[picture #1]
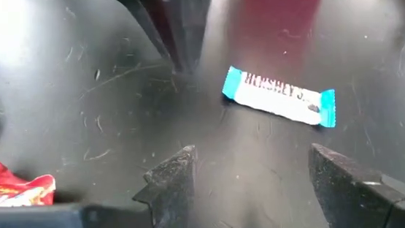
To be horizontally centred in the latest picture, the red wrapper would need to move right.
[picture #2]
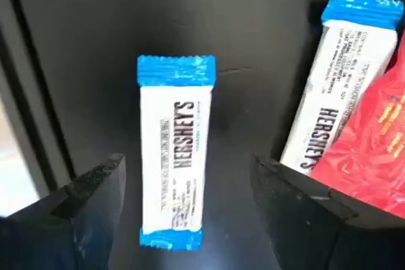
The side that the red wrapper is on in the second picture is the right.
